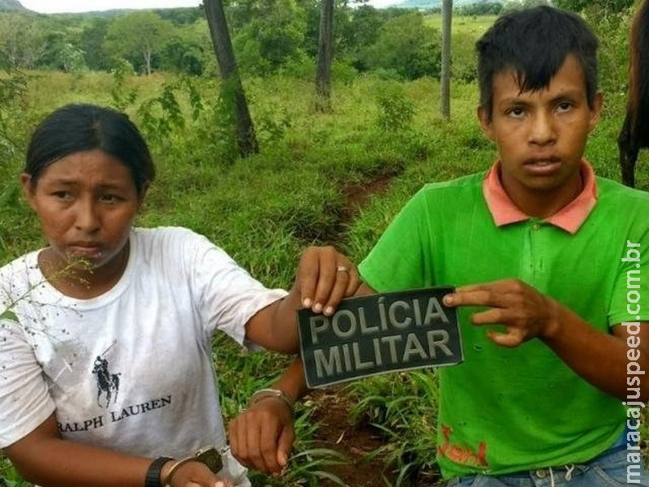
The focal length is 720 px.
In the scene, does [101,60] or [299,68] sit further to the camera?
[101,60]

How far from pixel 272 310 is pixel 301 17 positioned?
67.7 feet

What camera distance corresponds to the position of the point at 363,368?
1.25 m

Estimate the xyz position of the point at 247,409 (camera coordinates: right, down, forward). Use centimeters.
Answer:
(-14, 31, 134)

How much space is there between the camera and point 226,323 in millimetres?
1522

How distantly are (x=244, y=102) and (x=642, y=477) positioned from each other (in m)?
6.14

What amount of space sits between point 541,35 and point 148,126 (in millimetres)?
5298

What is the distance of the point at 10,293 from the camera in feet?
4.78

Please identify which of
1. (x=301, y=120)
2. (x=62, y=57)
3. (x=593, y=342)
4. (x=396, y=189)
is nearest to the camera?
(x=593, y=342)

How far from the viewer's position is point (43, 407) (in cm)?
146

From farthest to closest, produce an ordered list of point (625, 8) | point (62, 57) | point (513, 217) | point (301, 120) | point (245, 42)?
point (245, 42) → point (62, 57) → point (301, 120) → point (625, 8) → point (513, 217)

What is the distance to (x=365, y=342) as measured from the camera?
1.25 meters

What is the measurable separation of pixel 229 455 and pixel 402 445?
1.01m

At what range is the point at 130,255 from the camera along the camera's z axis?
1.60m

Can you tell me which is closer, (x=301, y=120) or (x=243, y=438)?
(x=243, y=438)

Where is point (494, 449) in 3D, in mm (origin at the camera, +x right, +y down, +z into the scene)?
(360, 436, 1516)

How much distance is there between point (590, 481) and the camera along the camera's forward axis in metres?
1.46

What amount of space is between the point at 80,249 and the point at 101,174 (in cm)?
16

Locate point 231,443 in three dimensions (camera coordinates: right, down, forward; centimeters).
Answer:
(-16, 35, 127)

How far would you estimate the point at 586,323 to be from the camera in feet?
4.12

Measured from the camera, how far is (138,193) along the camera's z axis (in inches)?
61.5

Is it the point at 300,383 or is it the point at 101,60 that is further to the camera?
the point at 101,60

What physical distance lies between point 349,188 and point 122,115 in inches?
185
